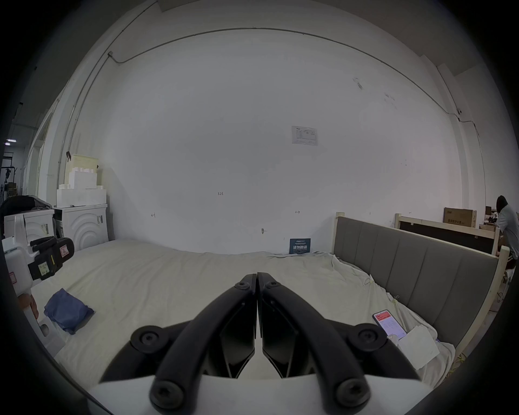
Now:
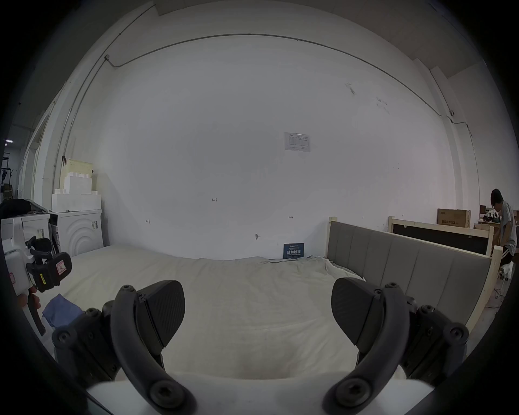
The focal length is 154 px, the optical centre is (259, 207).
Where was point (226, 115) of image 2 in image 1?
[232, 109]
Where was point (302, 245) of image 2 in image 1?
[308, 240]
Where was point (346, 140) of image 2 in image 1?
[353, 135]
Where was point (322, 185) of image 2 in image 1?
[329, 180]
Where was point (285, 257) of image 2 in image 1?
[291, 252]
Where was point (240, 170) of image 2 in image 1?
[247, 164]
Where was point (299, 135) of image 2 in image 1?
[306, 129]
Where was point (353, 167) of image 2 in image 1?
[360, 163]
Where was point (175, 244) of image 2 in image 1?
[180, 238]
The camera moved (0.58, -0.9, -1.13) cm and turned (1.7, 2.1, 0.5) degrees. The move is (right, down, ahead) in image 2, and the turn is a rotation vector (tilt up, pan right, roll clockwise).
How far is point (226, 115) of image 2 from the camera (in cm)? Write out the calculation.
Match in image 1: (232, 109)
Lens distortion: too large to triangulate
Depth ≈ 115.2 cm
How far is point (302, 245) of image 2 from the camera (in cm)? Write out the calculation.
Match in image 1: (308, 240)
Lens distortion: small
Corrected for the turn = (308, 240) rotated by (-1.7, -2.1, -0.5) degrees = (302, 244)
Disparity in y = 244 - 245 = -1 px, too small to triangulate
Depth ≈ 122.2 cm
